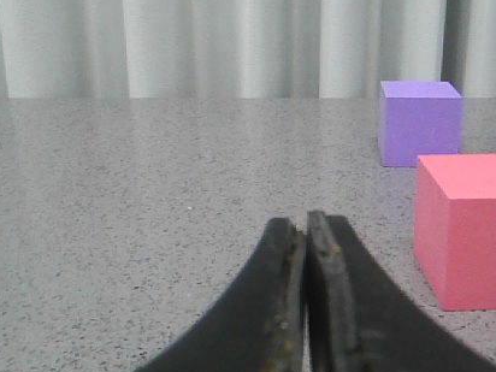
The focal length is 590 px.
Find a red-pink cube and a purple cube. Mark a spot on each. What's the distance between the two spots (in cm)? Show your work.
Red-pink cube: pixel (491, 213), depth ~ 28.4 cm
Purple cube: pixel (421, 112), depth ~ 47.5 cm
Offset in the image plane ~ 5.2 cm
Depth offset = 47.5 - 28.4 = 19.1 cm
Total distance = sqrt(offset in the image plane**2 + depth offset**2) = sqrt(5.2**2 + 19.1**2) = 19.8 cm
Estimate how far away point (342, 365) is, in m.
0.073
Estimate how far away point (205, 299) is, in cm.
30.8
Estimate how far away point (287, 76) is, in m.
0.752
